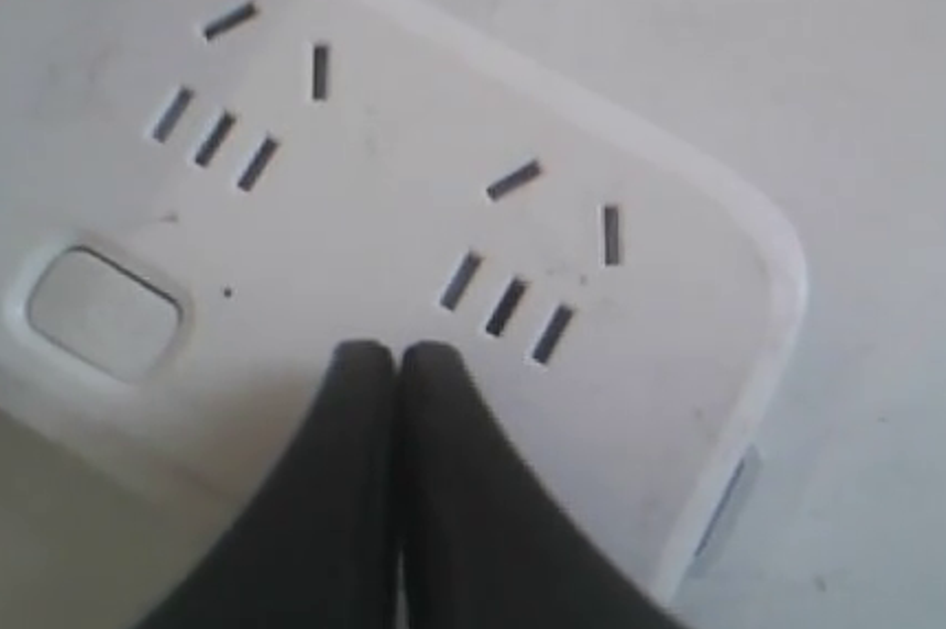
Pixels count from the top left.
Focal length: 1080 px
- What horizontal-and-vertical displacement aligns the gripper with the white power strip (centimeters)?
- 3.1 cm to the left and 3.4 cm up
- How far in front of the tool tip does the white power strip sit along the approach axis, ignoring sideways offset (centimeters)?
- 1.8 cm
